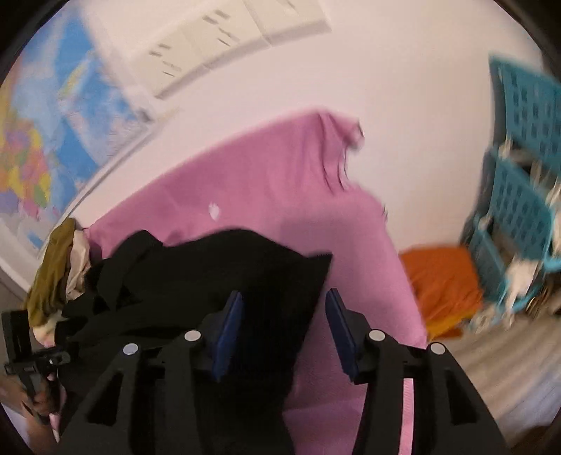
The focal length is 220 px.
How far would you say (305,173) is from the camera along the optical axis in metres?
0.309

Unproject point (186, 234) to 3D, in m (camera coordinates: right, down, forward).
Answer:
(-0.169, -0.011, 0.359)

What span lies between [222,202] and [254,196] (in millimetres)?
55

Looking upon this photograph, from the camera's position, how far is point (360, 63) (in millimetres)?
209

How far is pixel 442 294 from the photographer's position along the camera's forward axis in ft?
1.464

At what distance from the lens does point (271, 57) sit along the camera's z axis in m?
0.209

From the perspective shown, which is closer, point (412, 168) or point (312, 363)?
point (312, 363)

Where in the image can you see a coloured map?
(63,122)

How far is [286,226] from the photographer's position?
0.231 meters

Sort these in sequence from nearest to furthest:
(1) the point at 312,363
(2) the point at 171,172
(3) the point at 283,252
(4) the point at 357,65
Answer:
(1) the point at 312,363 < (3) the point at 283,252 < (4) the point at 357,65 < (2) the point at 171,172

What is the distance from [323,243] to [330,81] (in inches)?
8.98

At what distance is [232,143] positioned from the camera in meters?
0.287

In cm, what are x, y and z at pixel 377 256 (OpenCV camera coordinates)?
(7.8, 1.3, 16.3)

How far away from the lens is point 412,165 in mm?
325

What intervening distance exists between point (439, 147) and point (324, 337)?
0.387m

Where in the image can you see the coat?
(228,273)

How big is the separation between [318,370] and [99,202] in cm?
49.8

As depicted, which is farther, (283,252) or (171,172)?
(171,172)

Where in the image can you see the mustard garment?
(52, 273)

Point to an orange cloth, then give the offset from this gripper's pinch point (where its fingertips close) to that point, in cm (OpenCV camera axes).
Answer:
[441, 283], offset (43.2, 8.0, 32.9)

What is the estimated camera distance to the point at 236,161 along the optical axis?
301mm
